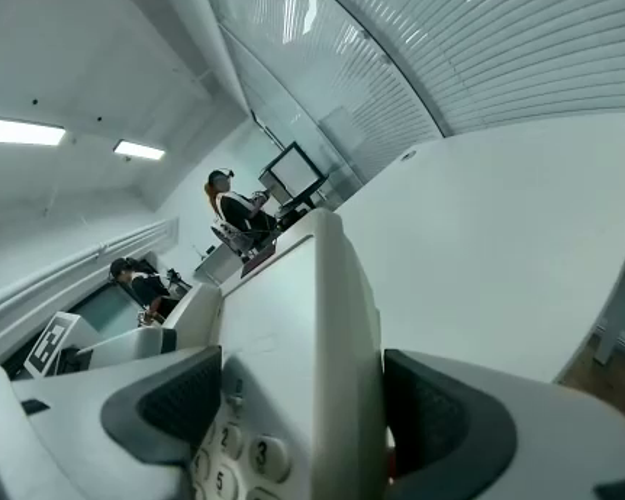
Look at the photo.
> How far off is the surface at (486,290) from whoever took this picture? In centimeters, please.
21.6 centimeters.
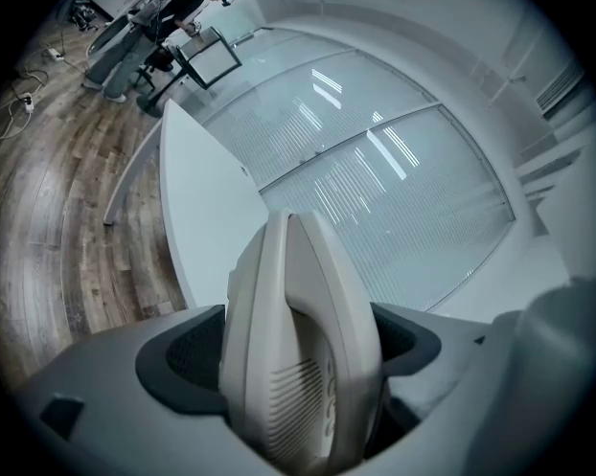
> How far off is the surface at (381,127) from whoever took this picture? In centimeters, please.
73.2 centimeters.
